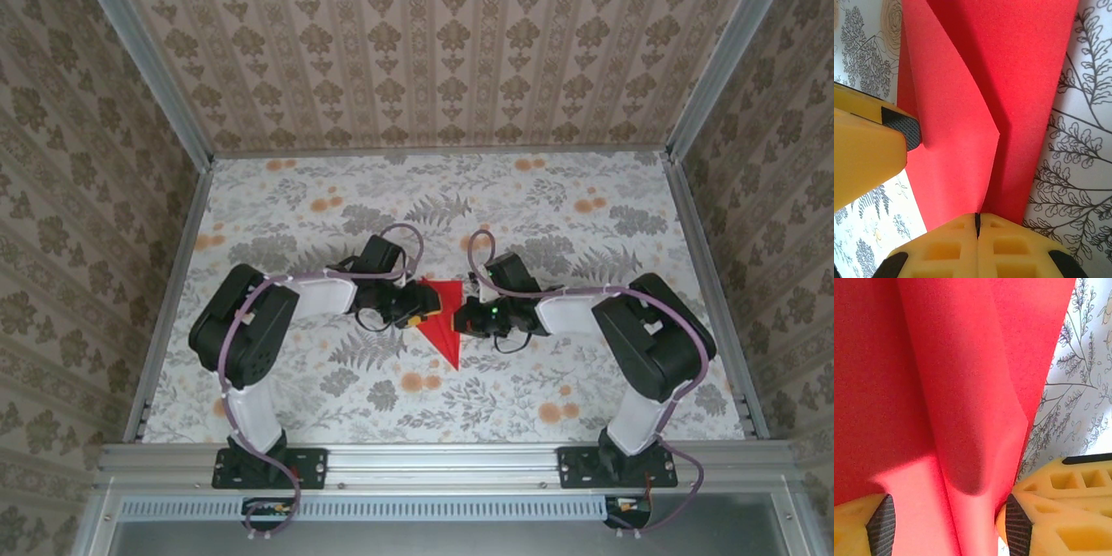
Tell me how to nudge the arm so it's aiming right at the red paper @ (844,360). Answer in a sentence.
The horizontal and vertical correction to target the red paper @ (844,360) is 2.4 centimetres left and 4.8 centimetres up.

